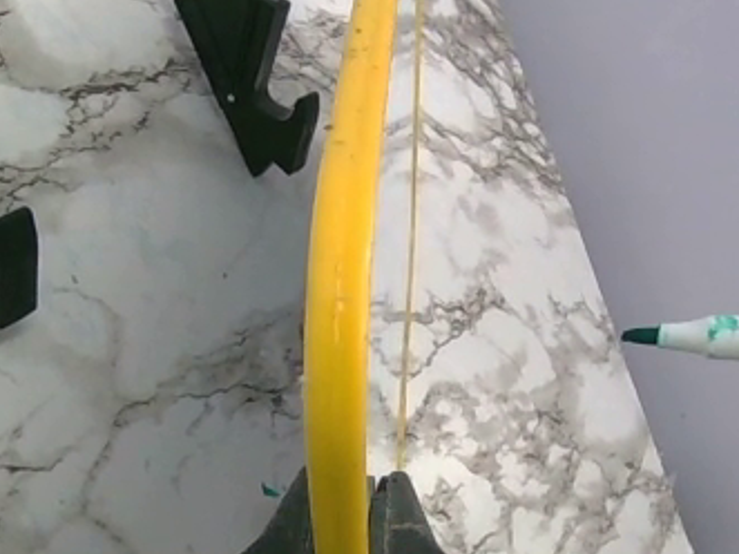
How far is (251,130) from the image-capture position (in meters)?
0.344

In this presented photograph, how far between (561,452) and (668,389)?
19.8 centimetres

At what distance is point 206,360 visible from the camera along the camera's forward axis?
0.298 meters

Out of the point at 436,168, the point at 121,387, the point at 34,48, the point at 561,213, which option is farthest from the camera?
the point at 561,213

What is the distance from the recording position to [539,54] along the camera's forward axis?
0.676 meters

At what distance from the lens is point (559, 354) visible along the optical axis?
0.527 m

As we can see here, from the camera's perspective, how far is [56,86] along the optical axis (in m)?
0.292

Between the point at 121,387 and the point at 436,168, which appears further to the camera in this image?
the point at 436,168

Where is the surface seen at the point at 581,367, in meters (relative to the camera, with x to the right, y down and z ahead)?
(0.134, 0.057, 0.545)

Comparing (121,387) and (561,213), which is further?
(561,213)

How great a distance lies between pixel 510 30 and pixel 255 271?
0.386 metres

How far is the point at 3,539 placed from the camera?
22.0cm

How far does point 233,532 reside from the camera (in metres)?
0.279

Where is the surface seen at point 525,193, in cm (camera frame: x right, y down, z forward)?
(10.1, -5.2, 56.9)

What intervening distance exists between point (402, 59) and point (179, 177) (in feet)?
0.695

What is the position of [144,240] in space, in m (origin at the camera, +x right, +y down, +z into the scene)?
(-0.075, -0.012, 0.297)

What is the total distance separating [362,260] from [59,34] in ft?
0.832

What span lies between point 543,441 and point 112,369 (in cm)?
27.7

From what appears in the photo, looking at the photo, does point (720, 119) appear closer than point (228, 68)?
No

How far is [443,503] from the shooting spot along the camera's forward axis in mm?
377

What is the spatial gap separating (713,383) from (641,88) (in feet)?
0.717

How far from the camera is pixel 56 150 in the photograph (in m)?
0.282

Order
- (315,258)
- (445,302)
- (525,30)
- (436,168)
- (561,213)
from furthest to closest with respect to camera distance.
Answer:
(525,30)
(561,213)
(436,168)
(445,302)
(315,258)
